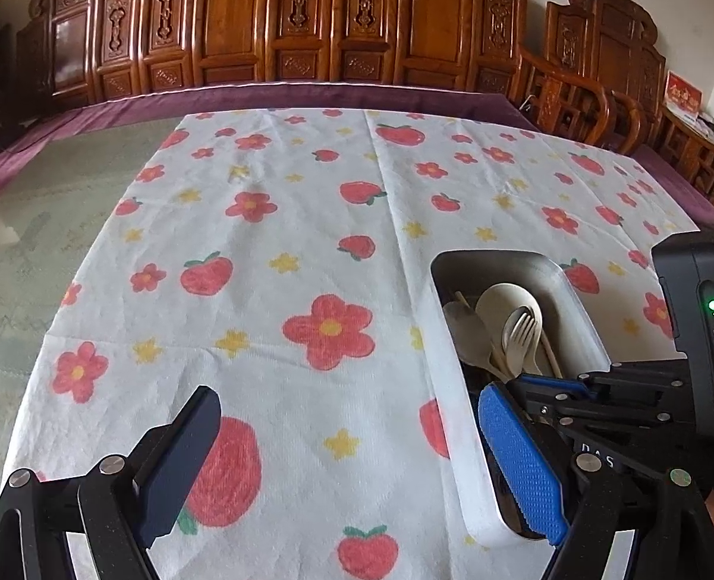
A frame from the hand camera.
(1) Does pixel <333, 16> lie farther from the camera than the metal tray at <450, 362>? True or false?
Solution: True
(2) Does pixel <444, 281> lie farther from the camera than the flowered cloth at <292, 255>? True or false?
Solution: False
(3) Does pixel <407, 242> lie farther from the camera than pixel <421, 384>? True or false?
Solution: True
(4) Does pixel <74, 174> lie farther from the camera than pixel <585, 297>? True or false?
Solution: True
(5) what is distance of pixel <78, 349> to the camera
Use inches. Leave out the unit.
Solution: 9
